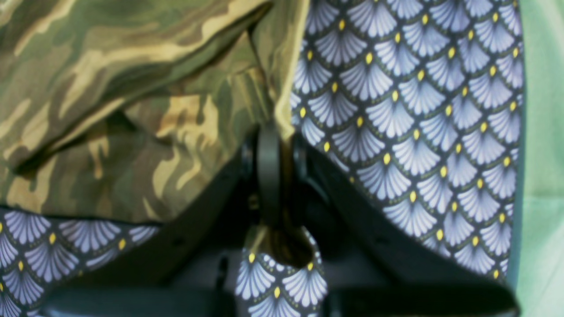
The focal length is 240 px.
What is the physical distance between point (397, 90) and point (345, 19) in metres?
0.060

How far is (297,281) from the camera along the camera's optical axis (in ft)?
0.508

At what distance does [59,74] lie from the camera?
0.125m

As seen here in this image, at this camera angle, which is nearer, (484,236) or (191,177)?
(191,177)

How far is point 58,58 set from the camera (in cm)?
12.6

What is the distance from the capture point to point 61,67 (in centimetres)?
12.6

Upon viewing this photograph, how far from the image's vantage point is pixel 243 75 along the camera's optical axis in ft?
0.443

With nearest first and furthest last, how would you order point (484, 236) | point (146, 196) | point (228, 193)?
point (228, 193) → point (146, 196) → point (484, 236)

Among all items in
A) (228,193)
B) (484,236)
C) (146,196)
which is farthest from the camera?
(484,236)

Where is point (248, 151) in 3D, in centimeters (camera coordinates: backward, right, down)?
(-9.4, -1.3, -0.3)

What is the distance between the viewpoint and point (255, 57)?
13.6cm

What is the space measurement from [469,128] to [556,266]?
0.127m

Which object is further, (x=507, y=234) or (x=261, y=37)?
(x=507, y=234)

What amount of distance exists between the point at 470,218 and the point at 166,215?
0.197m

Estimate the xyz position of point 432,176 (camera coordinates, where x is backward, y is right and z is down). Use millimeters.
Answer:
(-164, 102, 12)

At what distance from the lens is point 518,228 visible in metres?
0.172

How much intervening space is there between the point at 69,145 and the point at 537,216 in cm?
31.1

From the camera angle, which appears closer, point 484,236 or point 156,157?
point 156,157

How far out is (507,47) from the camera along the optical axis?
175mm

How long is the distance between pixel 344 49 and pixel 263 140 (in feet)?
0.345

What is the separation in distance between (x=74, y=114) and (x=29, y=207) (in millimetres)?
63

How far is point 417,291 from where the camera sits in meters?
0.040

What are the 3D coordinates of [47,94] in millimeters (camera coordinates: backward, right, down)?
(-125, -123, -34)
